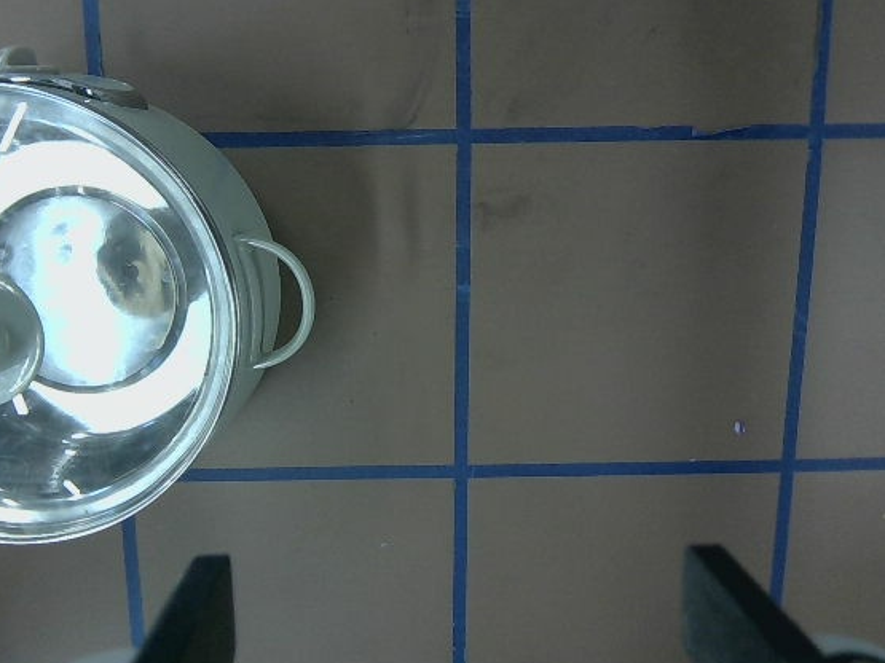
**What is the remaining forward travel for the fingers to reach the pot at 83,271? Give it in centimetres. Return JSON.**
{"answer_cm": 27.3}

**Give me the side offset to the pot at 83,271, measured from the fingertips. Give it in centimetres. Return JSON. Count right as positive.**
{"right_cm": -19.5}

